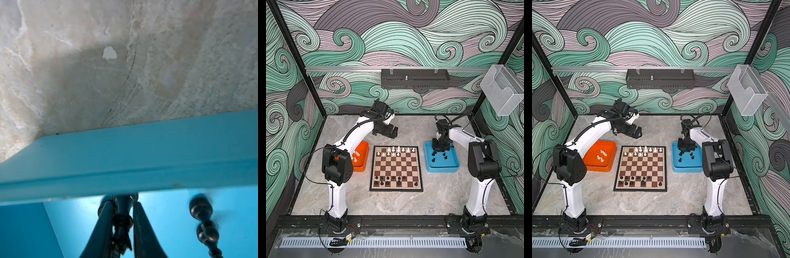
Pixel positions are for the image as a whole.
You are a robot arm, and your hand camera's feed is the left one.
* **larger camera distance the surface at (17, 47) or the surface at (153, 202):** surface at (153, 202)
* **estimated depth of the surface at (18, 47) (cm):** 8.8
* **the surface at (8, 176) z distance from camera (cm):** 5.8
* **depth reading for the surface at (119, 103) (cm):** 9.6
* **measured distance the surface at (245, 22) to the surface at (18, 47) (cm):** 13.2
